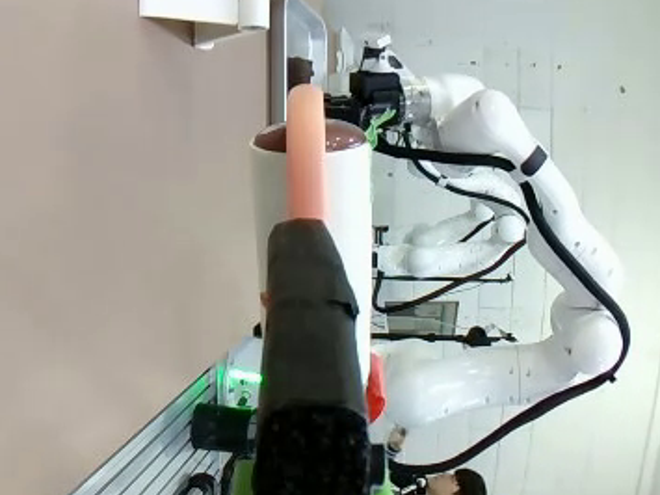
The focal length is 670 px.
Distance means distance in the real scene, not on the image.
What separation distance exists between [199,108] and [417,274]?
1850 mm

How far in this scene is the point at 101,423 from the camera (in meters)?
0.462

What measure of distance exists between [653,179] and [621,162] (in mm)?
223

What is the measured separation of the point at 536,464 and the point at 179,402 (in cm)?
373.2

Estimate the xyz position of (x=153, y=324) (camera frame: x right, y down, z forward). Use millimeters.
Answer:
(-149, 65, 555)

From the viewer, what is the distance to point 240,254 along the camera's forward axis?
81.6 centimetres

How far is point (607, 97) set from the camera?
12.429ft

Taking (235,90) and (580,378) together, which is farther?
(580,378)

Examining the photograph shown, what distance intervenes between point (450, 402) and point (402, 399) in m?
0.083

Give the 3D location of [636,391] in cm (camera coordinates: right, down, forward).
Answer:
(197.0, 88.5, 394.5)

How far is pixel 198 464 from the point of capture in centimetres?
108.0

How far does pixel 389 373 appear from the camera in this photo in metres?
1.175

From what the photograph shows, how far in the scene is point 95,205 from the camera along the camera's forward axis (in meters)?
0.449

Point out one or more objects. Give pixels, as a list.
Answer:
- white cylinder (341,205)
- thin salmon-pink strip (303,160)

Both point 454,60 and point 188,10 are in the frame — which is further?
point 454,60

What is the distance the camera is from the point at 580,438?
4.075 meters

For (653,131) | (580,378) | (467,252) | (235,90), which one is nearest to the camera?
(235,90)

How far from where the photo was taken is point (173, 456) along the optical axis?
3.213 ft
